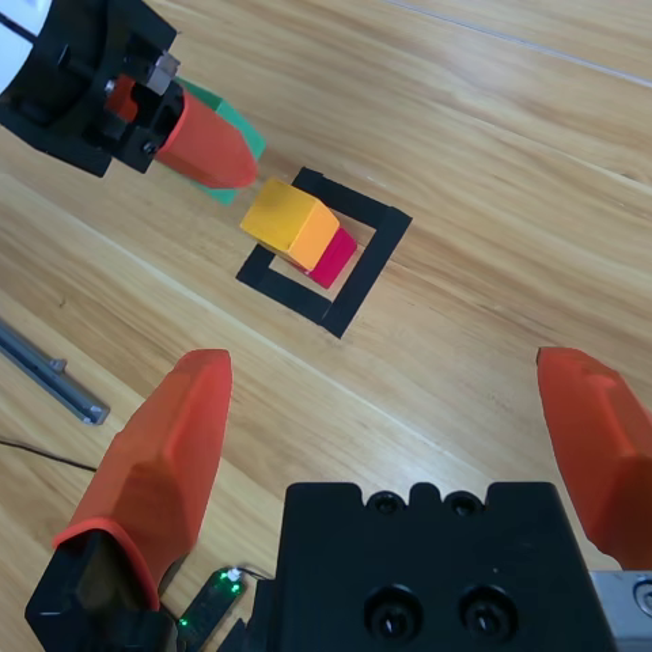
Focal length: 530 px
Q1. Wider than 30 mm? I mean the yellow cube. Return JSON.
A1. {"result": true}

